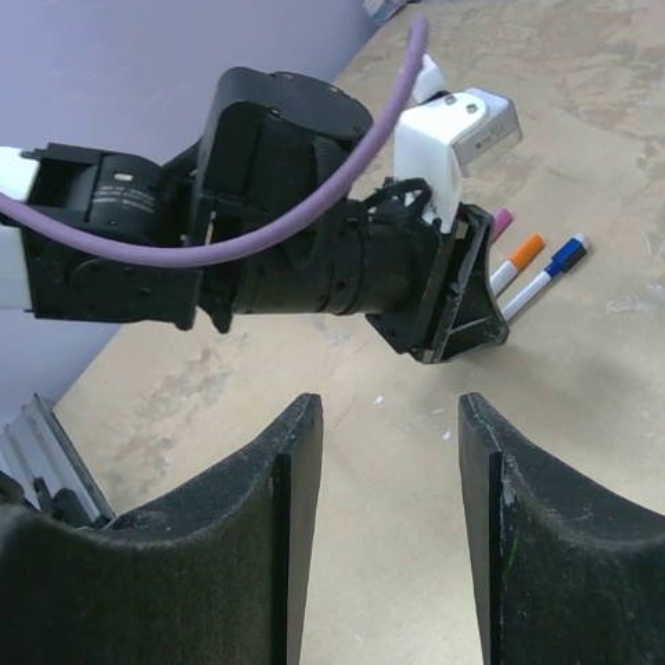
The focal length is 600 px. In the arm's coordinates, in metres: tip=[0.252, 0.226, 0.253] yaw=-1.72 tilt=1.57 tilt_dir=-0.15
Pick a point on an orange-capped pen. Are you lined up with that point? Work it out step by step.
Orange-capped pen: at (521, 256)
Spot straight below the gripper: (614, 621)
Gap right in the image ≈ -0.007 m
Gap up in the image ≈ 0.263 m
Image right, in the arm's axes = (cos(yaw), sin(yaw)) = (cos(-1.72), sin(-1.72)) = (-0.149, -0.989)
Image up, in the arm's axes = (-sin(yaw), cos(yaw)) = (0.989, -0.149)
Move = gap right * image right + gap up * image up = -0.007 * (-0.149, -0.989) + 0.263 * (0.989, -0.149) = (0.261, -0.032) m
Target = tip + move = (0.252, 0.226) + (0.261, -0.032) = (0.513, 0.194) m
Length of the move = sqrt(0.261^2 + (-0.032)^2) = 0.263 m
Lined up (within 0.02 m)? 0.263 >= 0.02, so no
